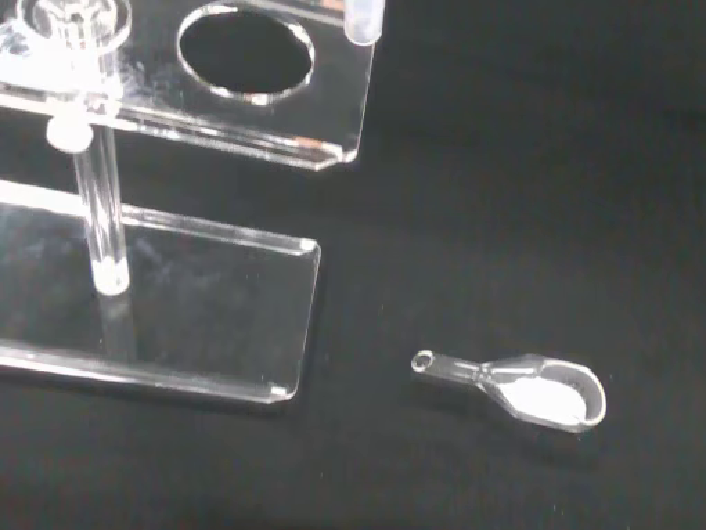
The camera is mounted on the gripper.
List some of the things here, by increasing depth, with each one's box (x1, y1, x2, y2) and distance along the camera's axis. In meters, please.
white powder: [498, 378, 587, 426], 0.459 m
glass weighing scoop: [411, 351, 606, 433], 0.459 m

